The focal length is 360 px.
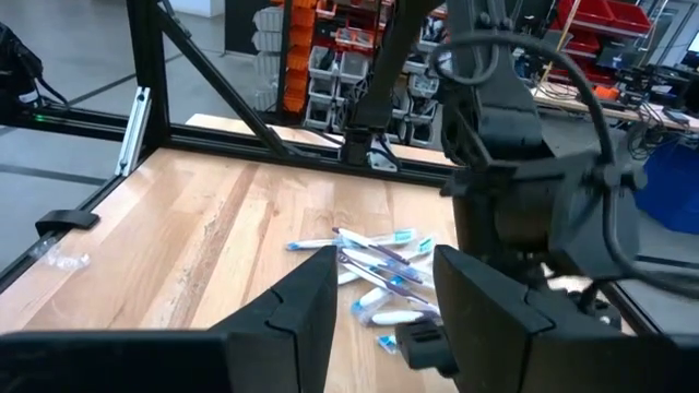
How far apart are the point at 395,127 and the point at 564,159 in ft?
7.28

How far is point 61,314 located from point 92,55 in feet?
13.57

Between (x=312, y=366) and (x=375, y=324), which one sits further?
(x=375, y=324)

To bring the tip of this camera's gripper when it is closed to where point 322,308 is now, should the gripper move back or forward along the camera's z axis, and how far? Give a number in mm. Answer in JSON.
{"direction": "back", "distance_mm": 29}

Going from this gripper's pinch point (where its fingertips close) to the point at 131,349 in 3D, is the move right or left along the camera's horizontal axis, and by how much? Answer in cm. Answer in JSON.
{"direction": "left", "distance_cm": 3.2}

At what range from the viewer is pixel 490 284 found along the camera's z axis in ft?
0.25

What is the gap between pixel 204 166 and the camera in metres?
0.61

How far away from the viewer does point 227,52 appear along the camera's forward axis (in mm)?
4156

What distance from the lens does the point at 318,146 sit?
28.11 inches

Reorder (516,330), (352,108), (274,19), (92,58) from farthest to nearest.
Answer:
(92,58)
(274,19)
(352,108)
(516,330)

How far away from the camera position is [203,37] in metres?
4.32

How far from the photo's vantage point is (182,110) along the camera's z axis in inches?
102.57

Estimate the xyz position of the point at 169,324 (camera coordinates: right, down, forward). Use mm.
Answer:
(-179, 125, 345)

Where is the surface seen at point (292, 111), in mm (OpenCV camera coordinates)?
(-449, -651, 2672)

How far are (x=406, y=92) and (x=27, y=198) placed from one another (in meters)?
2.14

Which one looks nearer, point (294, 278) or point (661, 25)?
point (294, 278)

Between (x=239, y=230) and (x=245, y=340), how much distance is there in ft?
1.53

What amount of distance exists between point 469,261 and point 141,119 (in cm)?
62.6

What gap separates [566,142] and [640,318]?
3.74 metres

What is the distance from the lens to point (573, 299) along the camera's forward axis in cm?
26.3

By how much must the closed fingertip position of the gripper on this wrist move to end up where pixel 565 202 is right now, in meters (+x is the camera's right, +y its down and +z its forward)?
(0.116, -0.016, 0.097)

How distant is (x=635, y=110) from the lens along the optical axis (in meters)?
2.27

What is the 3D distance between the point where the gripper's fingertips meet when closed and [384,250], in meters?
0.39

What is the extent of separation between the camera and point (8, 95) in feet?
1.90

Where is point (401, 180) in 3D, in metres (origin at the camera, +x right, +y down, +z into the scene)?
(0.097, -0.033, 0.685)

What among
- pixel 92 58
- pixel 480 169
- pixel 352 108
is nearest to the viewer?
pixel 480 169

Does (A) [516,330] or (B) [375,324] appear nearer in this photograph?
(A) [516,330]
